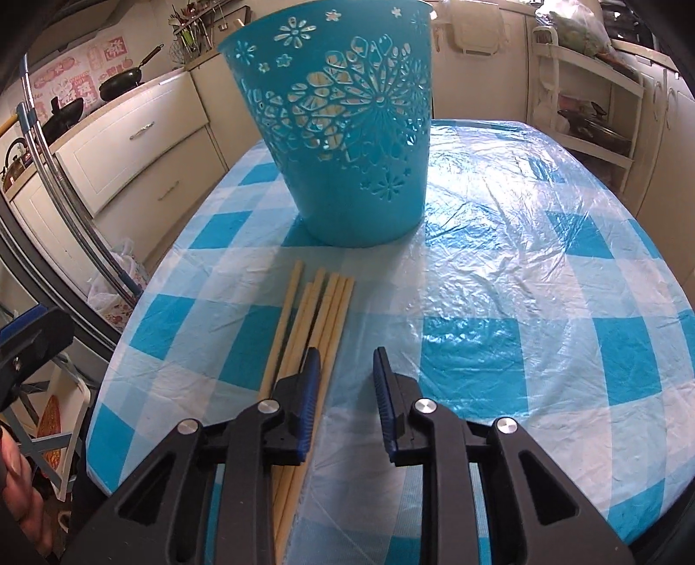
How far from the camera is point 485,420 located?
9.8 cm

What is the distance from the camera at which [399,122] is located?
0.391 feet

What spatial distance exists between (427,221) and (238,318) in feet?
0.499

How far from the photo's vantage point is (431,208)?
0.661 ft

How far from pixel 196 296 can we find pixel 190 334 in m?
0.036

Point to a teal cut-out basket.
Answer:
[351,151]

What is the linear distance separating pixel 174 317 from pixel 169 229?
116.4 centimetres

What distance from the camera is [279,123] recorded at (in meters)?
0.118

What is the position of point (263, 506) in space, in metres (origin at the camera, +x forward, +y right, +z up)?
(0.043, -0.019, -0.048)

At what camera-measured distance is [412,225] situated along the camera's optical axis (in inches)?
7.31

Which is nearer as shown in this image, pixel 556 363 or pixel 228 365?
pixel 556 363

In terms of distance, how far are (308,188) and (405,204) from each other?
64 millimetres

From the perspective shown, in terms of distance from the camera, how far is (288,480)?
94mm

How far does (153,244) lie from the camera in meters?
0.967

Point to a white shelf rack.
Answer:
(582, 108)

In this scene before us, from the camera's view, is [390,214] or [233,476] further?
[390,214]

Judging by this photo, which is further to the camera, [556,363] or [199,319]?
[199,319]

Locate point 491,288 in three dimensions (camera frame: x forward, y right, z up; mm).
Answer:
(143, 86, 2)

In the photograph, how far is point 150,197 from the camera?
0.884 metres
